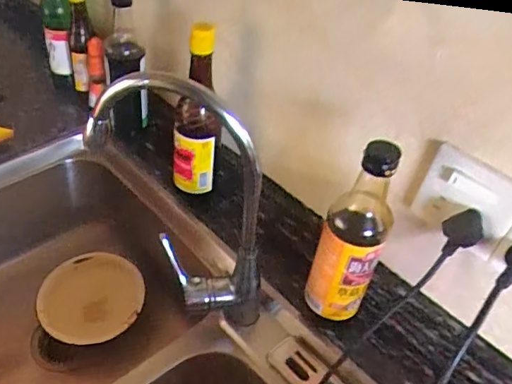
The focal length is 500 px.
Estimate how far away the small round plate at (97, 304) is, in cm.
82.6
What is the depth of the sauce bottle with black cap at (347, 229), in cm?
51.4
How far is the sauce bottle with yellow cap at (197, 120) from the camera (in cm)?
66.2
